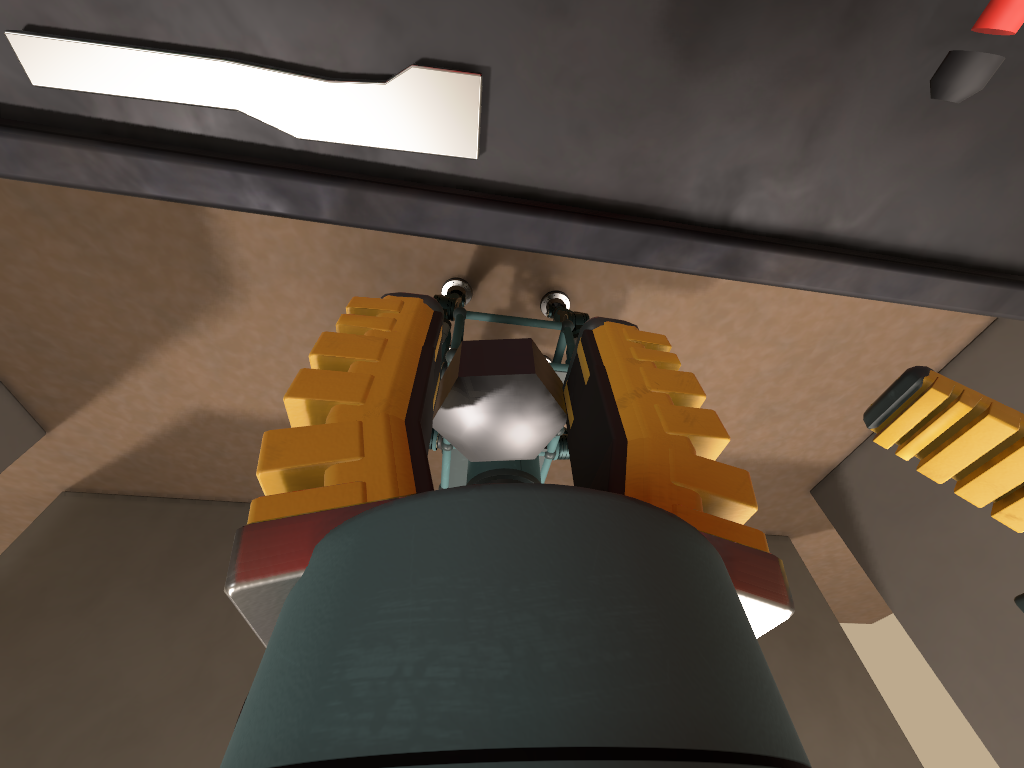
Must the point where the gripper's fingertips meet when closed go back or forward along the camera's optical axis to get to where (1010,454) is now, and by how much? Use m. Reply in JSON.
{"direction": "forward", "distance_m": 0.032}

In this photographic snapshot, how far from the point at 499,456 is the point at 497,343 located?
0.118 feet

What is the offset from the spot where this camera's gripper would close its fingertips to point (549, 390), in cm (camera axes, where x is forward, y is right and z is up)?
(0.0, 1.2, -0.6)

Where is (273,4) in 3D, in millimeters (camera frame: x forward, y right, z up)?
(270, -162, 257)

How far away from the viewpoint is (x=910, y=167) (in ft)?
1.13

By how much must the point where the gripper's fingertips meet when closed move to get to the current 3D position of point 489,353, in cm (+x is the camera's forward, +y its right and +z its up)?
(0.2, -0.6, 0.5)

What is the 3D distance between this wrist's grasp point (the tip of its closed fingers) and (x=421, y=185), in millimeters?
277

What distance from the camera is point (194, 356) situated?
1405 millimetres

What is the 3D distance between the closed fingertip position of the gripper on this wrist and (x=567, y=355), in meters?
0.93

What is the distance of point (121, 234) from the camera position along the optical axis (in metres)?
1.13

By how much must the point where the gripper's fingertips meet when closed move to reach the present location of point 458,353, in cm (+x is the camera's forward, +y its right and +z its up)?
(0.6, -1.5, 0.6)

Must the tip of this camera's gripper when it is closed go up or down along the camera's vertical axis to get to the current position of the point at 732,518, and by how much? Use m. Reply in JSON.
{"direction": "down", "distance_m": 0.029}

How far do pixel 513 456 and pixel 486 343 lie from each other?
3.7 cm

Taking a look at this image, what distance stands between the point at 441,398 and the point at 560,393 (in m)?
0.04

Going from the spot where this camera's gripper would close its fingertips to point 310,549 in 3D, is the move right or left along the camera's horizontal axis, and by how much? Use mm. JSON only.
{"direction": "left", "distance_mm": 25}

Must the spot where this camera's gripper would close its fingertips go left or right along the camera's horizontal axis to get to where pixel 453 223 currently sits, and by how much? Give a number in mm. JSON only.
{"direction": "left", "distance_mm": 48}

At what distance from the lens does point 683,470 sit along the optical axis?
0.246 ft

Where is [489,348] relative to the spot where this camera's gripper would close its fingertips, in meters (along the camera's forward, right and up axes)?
(0.004, -0.006, 0.007)

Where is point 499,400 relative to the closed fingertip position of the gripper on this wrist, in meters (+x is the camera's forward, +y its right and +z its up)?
(-0.005, -0.002, -0.009)

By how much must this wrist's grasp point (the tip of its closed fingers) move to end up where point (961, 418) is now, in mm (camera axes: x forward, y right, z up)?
(45, 186, -18)
